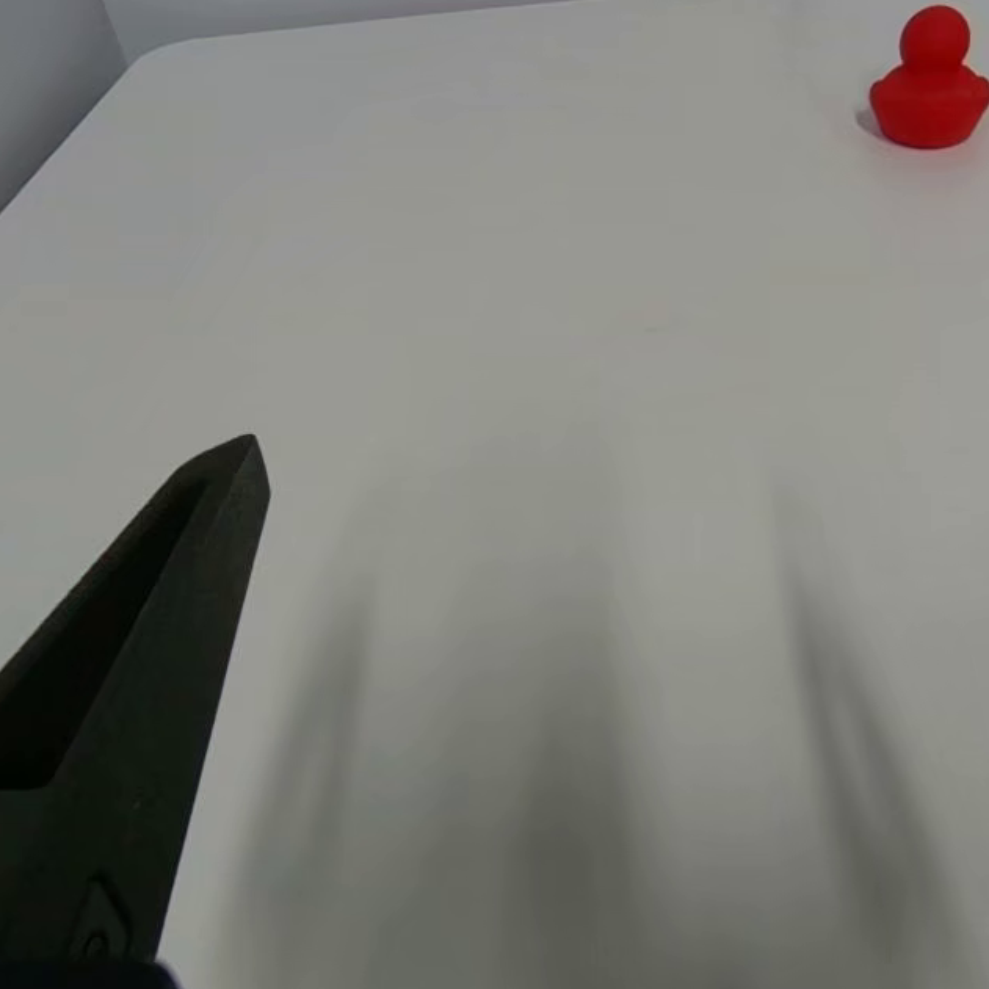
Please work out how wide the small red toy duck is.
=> 35 millimetres
